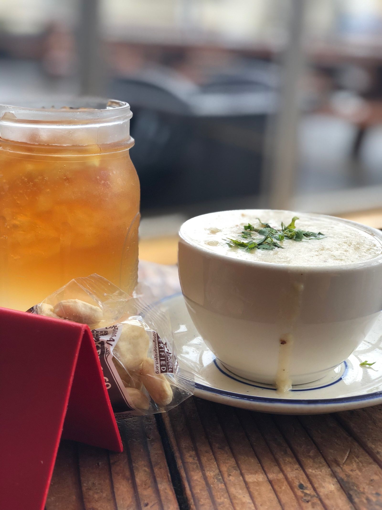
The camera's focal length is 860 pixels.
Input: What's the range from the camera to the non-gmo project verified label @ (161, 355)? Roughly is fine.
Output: 39 cm.
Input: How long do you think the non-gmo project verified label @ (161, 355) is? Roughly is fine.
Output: 2 cm.
